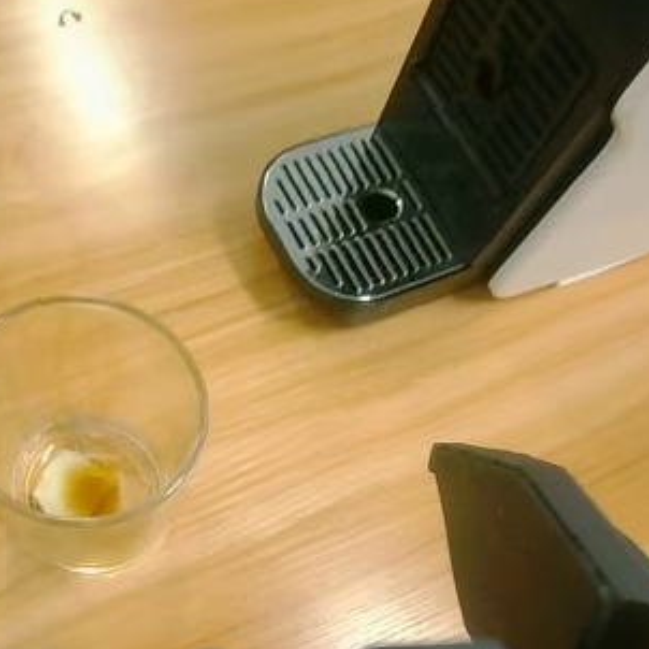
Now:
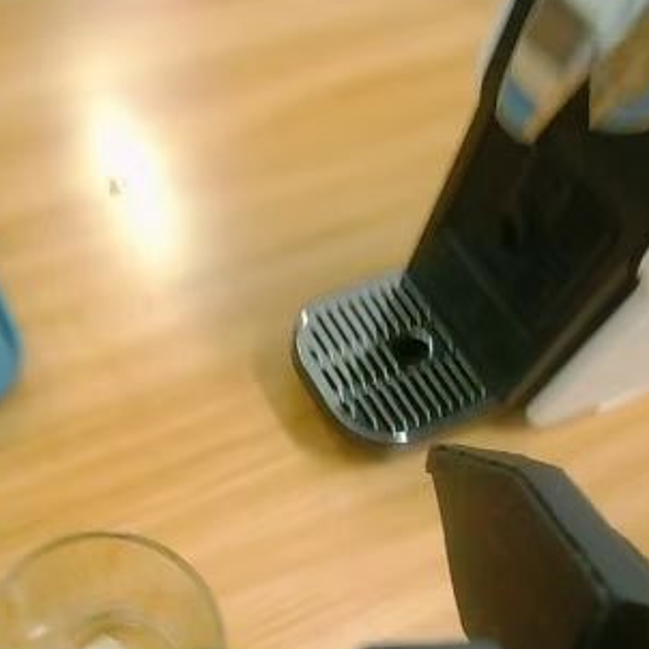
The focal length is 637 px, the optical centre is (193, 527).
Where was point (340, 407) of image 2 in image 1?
[306, 263]
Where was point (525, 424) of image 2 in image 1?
[488, 296]
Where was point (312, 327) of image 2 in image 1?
[279, 181]
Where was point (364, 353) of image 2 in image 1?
[332, 209]
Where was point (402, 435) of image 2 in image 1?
[367, 294]
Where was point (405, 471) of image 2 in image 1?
[368, 340]
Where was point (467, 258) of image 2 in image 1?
[442, 107]
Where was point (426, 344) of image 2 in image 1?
[395, 202]
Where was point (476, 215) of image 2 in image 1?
[454, 56]
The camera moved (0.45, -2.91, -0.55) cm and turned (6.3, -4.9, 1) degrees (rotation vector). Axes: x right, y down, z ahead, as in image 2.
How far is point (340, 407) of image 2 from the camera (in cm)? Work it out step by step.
Match in image 1: (306, 263)
Lens distortion: small
With the camera's turn undone = (306, 263) rotated by (-6.3, 4.9, -1) degrees = (354, 336)
Parallax in y = 336 − 407 = -71 px
Pixels from centre = 336 − 527 = -191 px
Depth = (focal length × move down − pixels from centre × move ahead) / parallax = (637 × (-2.91) − (-191) × (-0.55)) / (-71) = (-1853.67 − 105.05) / (-71) = -1958.72 / (-71) = 27.6 cm
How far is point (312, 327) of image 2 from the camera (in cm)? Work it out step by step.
Match in image 1: (279, 181)
Lens distortion: small
With the camera's turn undone = (279, 181) rotated by (-6.3, 4.9, -1) degrees = (324, 261)
Parallax in y = 261 − 327 = -66 px
Pixels from centre = 261 − 527 = -266 px
Depth = (focal length × move down − pixels from centre × move ahead) / parallax = (637 × (-2.91) − (-266) × (-0.55)) / (-66) = (-1853.67 − 146.3) / (-66) = -1999.97 / (-66) = 30.3 cm
